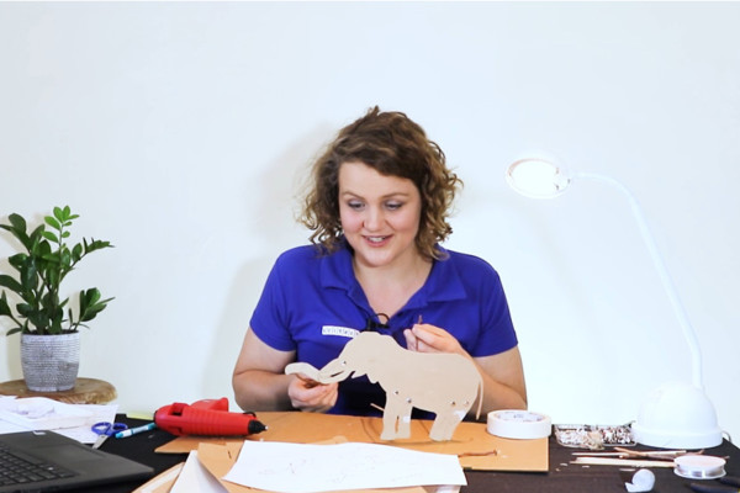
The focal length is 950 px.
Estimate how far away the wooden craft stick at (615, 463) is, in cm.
149.5
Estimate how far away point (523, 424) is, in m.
1.641
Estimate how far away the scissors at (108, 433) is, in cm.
165.8
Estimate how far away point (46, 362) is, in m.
2.545
